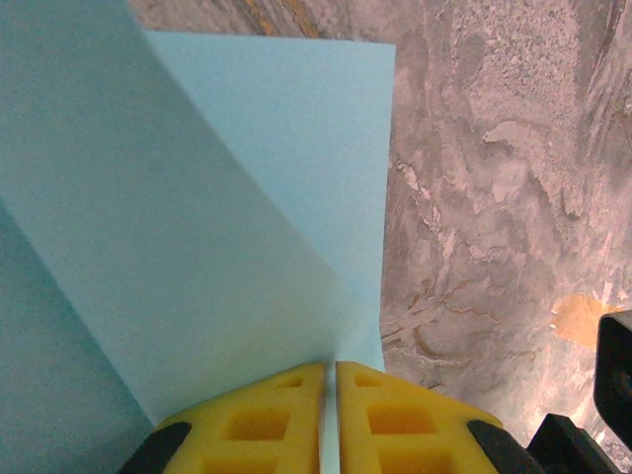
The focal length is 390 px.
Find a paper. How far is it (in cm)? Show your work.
Location: (215, 262)
Edges: (7, 206), (381, 220)
Size in pixels = √((381 − 7)² + (220 − 206)²) = 374 px
Physical size ≈ 6.8 cm
Depth = focal length × physical size / size in pixels = 390 × 6.8 / 374 = 7.1 cm
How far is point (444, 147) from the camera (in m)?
0.101
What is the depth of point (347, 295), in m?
0.090
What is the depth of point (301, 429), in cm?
6.2
